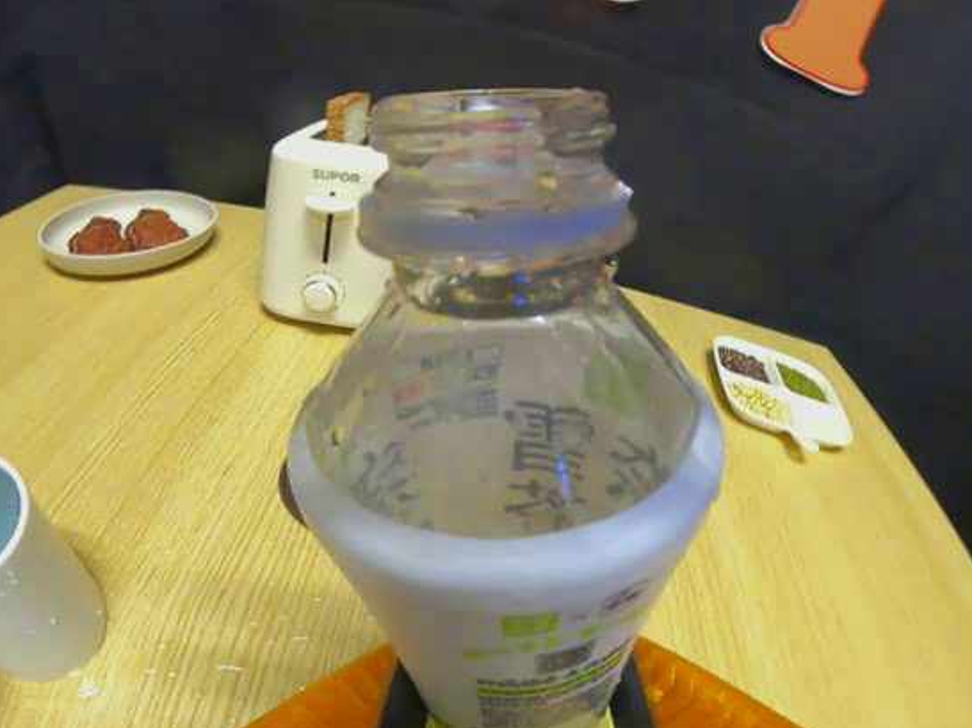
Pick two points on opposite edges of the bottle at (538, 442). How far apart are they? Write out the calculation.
Physical span ~ 5.7 cm
Opposite edges: (320, 379), (719, 494)
Apparent span = sqrt((719 - 320)**2 + (494 - 379)**2) = 415 px
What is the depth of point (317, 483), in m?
0.073
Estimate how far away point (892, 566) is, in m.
0.376
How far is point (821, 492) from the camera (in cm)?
43.7
